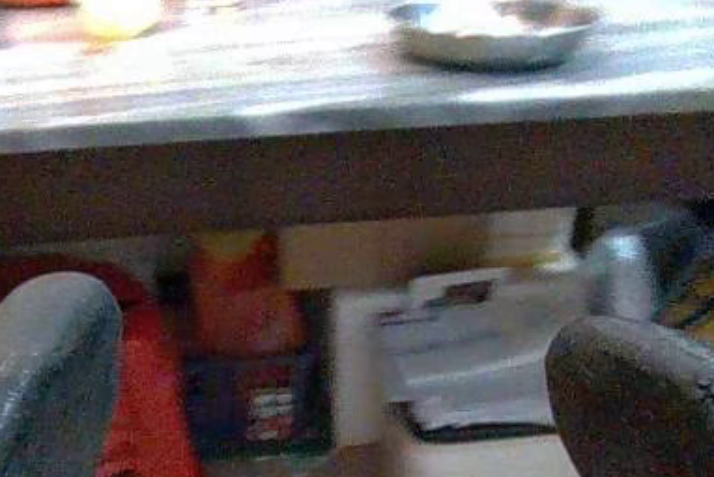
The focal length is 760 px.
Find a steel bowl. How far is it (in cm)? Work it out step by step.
Pixel: (518, 42)
Edges: (395, 32), (587, 32)
Size in the image = 587 − 395 = 192 px
True size ≈ 12.9 cm
Depth = focal length × true size / size in the image = 760 × 12.9 / 192 = 51.1 cm
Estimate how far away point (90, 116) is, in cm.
45.6
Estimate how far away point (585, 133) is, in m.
0.49
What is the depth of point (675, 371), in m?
0.08
